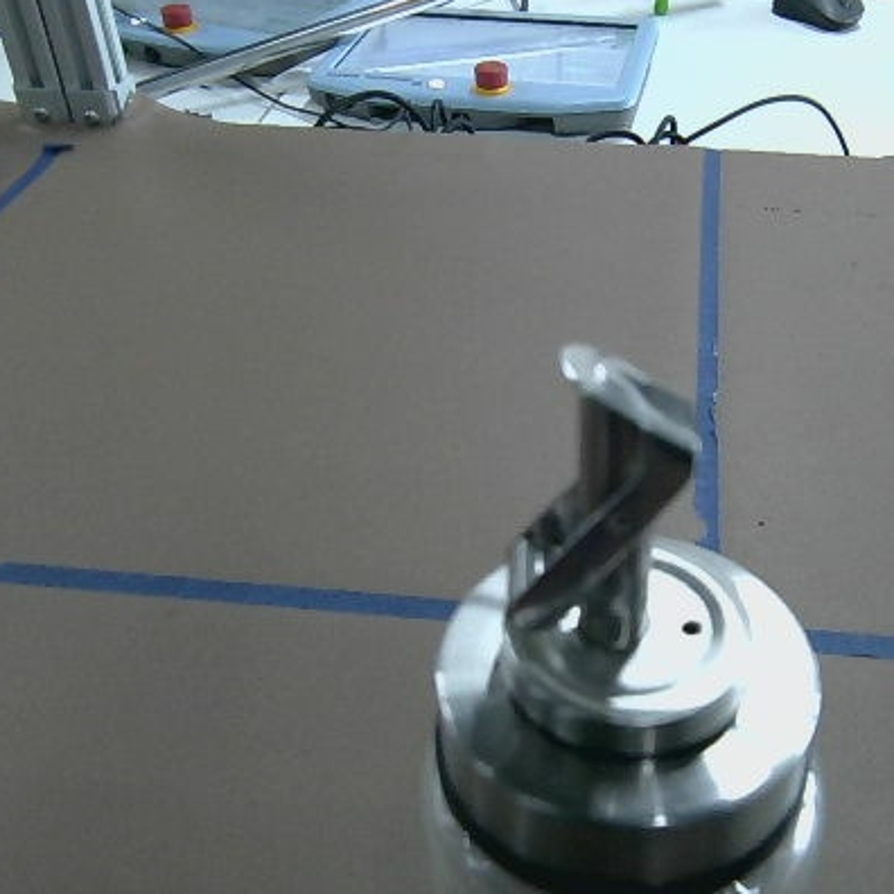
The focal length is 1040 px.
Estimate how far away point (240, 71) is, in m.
0.959
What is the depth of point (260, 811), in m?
0.306
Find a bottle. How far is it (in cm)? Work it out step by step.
Pixel: (624, 809)
Edges: (438, 699), (817, 706)
Size in pixels = sqrt((817 - 438)**2 + (706 - 699)**2) = 379 px
True size ~ 4.9 cm
Depth = focal length * true size / size in pixels = 1040 * 4.9 / 379 = 13.4 cm
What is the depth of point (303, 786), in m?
0.312
